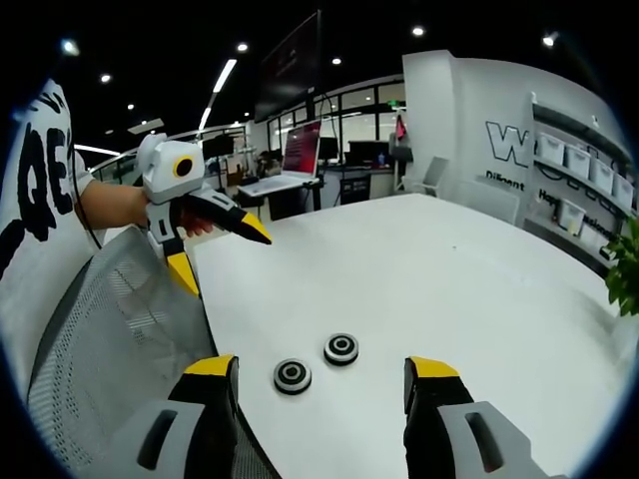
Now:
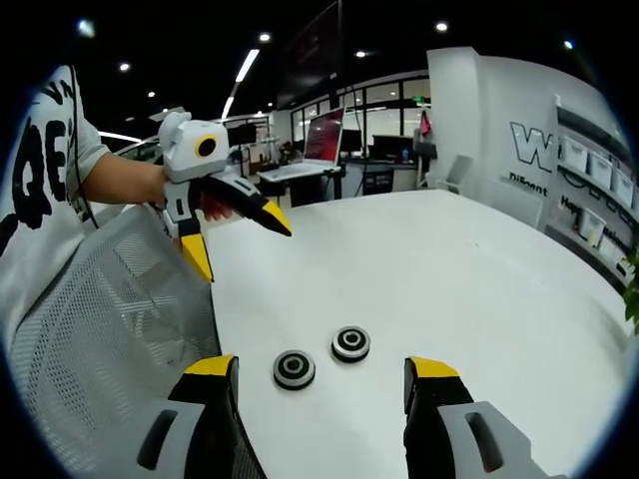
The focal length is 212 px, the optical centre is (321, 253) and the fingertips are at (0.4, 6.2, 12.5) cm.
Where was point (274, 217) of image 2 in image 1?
[253, 228]
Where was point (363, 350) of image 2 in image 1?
[353, 354]
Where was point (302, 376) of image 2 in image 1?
[300, 381]
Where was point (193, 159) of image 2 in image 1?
[171, 179]
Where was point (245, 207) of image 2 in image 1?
[225, 220]
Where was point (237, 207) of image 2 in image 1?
[217, 221]
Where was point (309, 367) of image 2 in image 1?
[305, 373]
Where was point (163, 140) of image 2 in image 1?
[141, 162]
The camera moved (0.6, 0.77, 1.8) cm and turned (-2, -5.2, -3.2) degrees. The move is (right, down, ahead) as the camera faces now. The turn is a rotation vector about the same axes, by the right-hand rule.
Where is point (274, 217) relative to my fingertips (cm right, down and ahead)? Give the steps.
Match in image 1: (253, 228)
Lens distortion: small
Corrected for the turn = (253, 228) rotated by (2, 5.2, 3.2) degrees = (275, 218)
Parallax in x = 275 - 274 = 1 px, too small to triangulate
Depth by eye: about 22.1 cm
Right of the camera: about -5.1 cm
Down from the camera: about -3.9 cm
From the fingertips = (right, down, depth) - fingertips = (-5.1, -3.9, 22.1) - (0.4, 6.2, 12.5) = (-5.5, -10.1, 9.6) cm
If I closed now, would that point be between the fingertips? no
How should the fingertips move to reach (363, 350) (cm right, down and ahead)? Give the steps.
Match in image 1: (353, 354)
Lens distortion: small
Corrected for the turn = (353, 354) rotated by (2, 5.2, 3.2) degrees = (367, 349)
Parallax in x = 367 - 363 = 4 px, too small to triangulate
Depth by eye: about 20.4 cm
Right of the camera: about 4.4 cm
Down from the camera: about 10.3 cm
From the fingertips = (right, down, depth) - fingertips = (4.4, 10.3, 20.4) - (0.4, 6.2, 12.5) = (4.0, 4.1, 7.9) cm
If I closed now, would that point be between the fingertips? no
